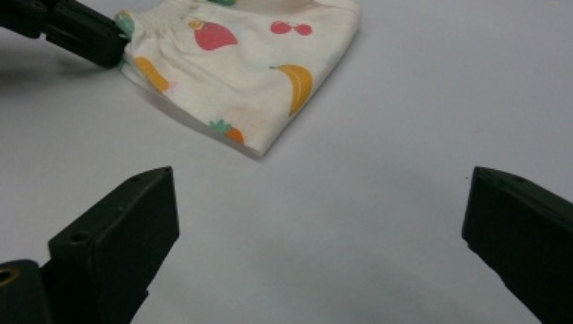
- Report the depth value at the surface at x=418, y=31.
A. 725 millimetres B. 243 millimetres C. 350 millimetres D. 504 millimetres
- B
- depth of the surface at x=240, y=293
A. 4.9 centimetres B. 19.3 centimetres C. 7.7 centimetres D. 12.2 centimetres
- D
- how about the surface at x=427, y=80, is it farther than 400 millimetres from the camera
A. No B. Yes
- A
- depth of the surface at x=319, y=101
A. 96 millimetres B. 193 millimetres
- B
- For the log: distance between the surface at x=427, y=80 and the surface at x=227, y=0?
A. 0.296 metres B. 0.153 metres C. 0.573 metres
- B
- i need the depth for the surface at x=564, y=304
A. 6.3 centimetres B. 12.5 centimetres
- A
